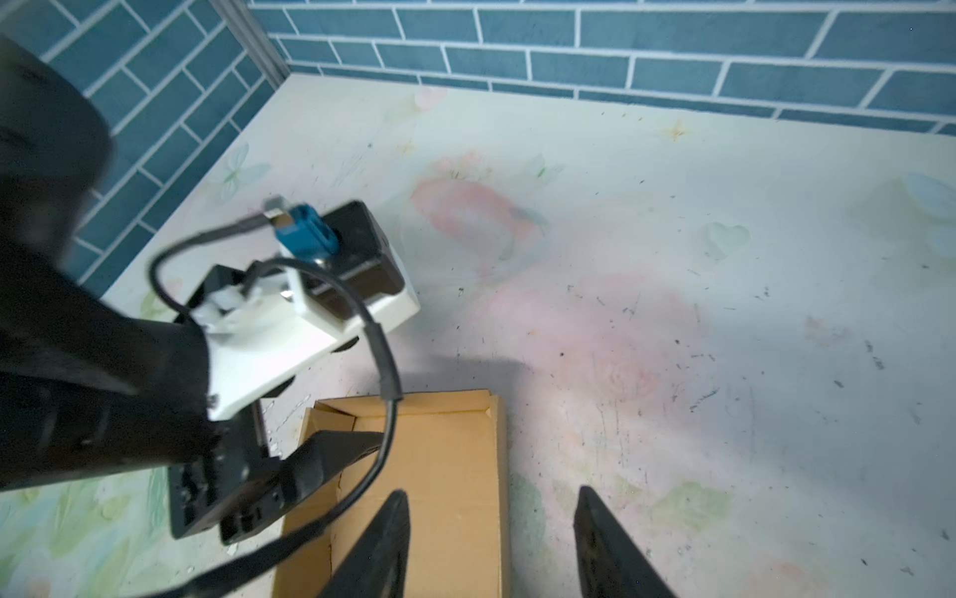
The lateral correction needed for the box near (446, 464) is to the left.
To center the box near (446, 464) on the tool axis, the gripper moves 1.2 inches left and 5.7 inches down.
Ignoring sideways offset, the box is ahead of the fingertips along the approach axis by 5.4 inches.
